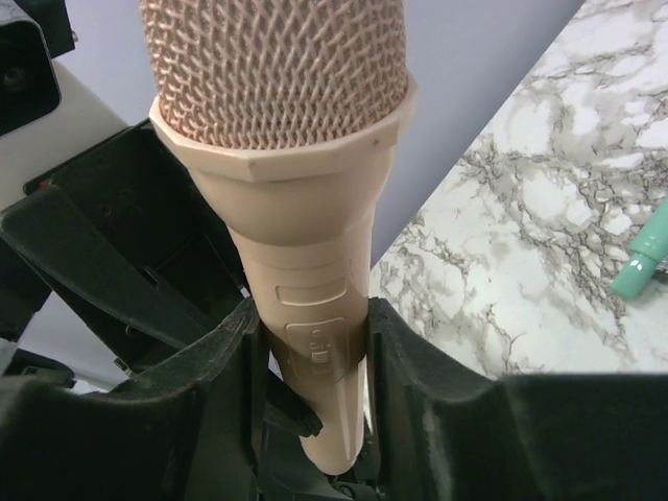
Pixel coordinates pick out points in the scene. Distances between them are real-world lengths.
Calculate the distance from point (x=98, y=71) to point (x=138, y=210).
About 0.473 meters
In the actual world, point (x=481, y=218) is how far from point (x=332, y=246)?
About 0.484 meters
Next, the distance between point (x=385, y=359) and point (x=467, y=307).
About 0.420 meters
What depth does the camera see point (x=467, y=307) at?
About 0.483 meters
